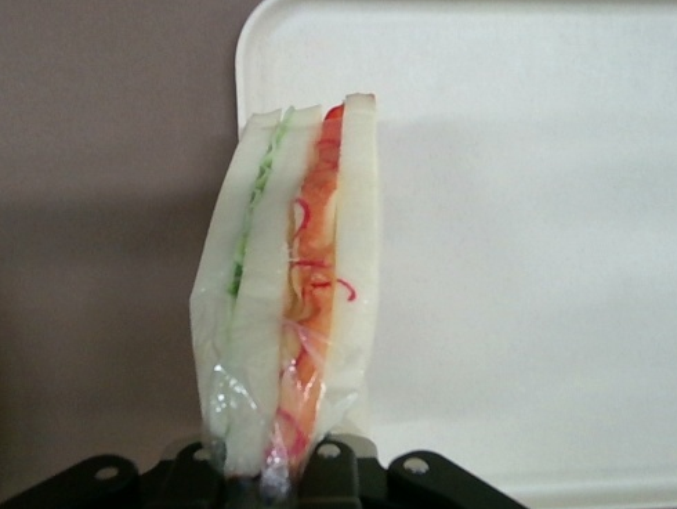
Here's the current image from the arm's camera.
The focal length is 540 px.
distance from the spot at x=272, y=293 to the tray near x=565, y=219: 19 centimetres
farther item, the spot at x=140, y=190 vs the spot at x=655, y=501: the spot at x=655, y=501
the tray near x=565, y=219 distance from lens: 27 centimetres
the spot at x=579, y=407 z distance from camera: 29 centimetres
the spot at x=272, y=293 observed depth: 13 centimetres
